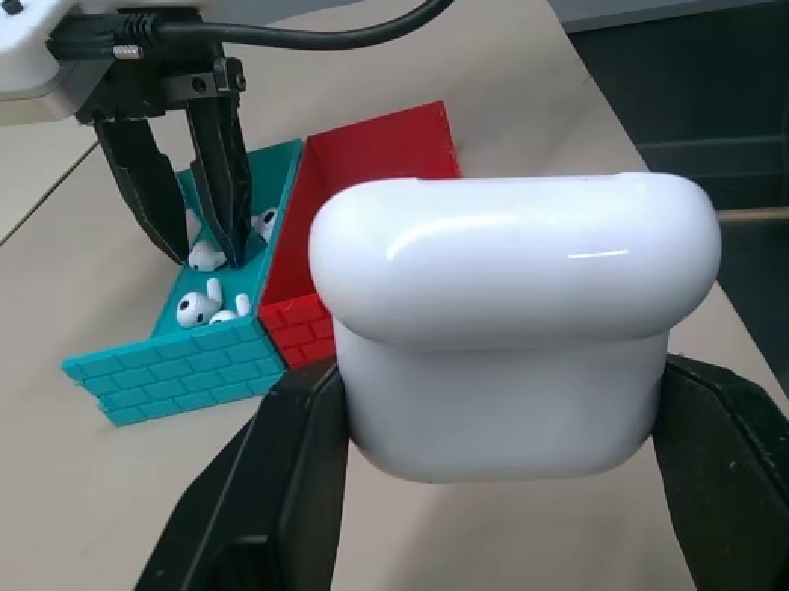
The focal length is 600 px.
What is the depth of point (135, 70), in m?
0.210
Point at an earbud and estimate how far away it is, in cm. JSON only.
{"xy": [195, 309], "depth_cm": 24.3}
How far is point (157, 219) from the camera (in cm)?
26.4
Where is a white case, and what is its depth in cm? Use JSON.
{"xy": [505, 310], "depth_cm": 7.2}
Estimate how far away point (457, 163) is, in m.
0.299
